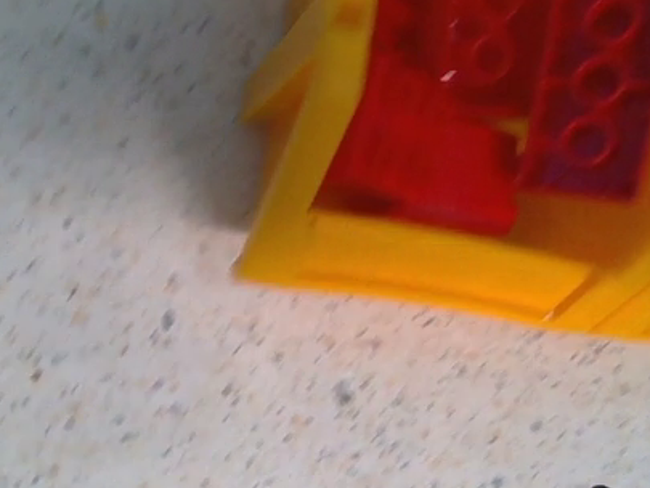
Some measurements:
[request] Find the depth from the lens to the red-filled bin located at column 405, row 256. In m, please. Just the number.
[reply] 0.175
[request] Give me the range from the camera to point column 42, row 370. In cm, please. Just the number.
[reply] 17.4
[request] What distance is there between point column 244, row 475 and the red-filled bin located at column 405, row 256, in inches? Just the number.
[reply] 3.5
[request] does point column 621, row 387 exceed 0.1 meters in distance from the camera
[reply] Yes
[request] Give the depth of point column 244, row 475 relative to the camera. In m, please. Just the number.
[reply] 0.195
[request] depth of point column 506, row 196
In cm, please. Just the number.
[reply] 19.4
